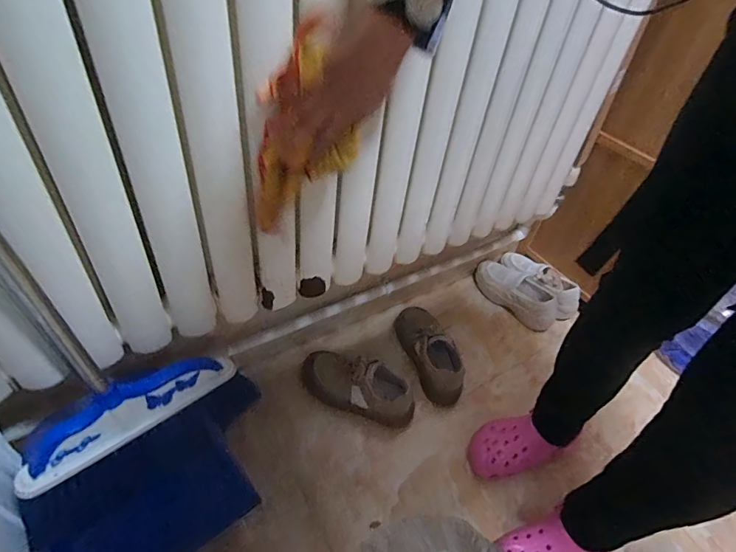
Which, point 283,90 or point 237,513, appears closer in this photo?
point 283,90

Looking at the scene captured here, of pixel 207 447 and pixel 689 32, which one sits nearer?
pixel 207 447

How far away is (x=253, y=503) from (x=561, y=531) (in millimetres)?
502

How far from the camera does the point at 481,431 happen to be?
85.6 centimetres

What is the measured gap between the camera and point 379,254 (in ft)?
2.573

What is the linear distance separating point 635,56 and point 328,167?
0.735 meters

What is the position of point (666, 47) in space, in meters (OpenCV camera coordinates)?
(0.585, -0.447, 0.835)

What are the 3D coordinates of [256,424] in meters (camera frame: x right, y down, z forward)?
(-0.225, 0.300, 0.860)

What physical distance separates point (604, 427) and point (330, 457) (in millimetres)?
609

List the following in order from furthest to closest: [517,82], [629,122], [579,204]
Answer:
[579,204] → [629,122] → [517,82]

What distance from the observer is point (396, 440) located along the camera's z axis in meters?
0.867

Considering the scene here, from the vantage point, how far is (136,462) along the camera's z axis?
604 mm

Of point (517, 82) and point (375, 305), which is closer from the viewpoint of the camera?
point (517, 82)

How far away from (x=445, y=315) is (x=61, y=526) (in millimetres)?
850

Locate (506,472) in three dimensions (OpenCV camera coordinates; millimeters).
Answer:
(258, 368, 798)

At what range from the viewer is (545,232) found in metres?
1.188

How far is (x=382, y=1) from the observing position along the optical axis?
0.416m

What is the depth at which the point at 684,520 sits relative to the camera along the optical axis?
54.1cm

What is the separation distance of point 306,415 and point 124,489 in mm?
369

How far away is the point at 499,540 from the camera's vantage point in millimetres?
743

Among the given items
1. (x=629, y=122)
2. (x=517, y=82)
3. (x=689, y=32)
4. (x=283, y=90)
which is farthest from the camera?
(x=629, y=122)

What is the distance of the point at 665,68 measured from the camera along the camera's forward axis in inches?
33.28

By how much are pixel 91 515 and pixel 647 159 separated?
3.764 feet
